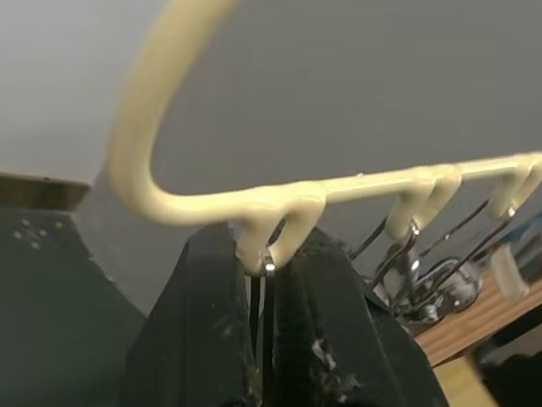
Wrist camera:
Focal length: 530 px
Work out how far the surface at (251, 259) is from the camera's viewpoint. Use cm. Number only. -> 7.9
Has the surface at (434, 379) got more than 4 cm of space between it and the camera? -> Yes.
Can you estimate how far the surface at (351, 185) is from the surface at (359, 280)? Use cm. Number only. -> 2.1
Guess how far the surface at (382, 314) is from the lens. Use cm. Number only. -> 7.5
What's the 3D distance the surface at (237, 279) to the surface at (434, 379)? Use cm. Number only. -> 2.7
Does the gap between the lens and the surface at (359, 280) exceed 10 cm? -> No.
How far is the surface at (264, 200) from me, looking through this camera? Use cm. Number only. -> 7.6
Is the surface at (351, 185) less than 20 cm away from where the picture was taken? -> Yes.
